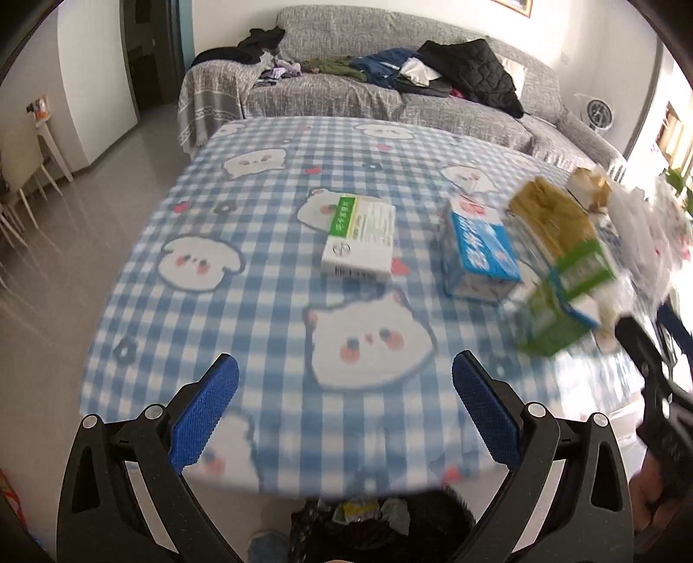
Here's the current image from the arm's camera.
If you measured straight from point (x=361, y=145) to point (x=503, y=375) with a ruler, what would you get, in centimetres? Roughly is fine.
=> 39
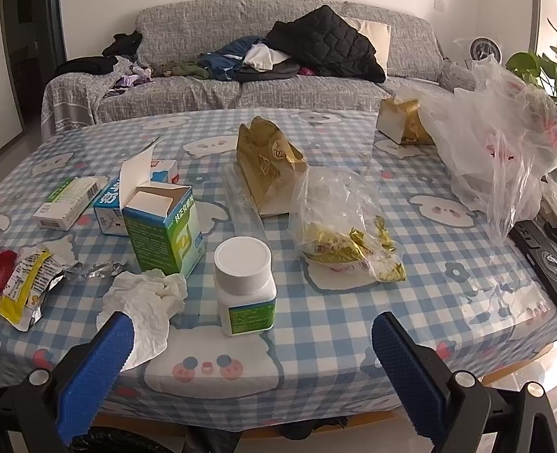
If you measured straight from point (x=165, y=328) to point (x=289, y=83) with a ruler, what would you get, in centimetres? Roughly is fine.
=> 113
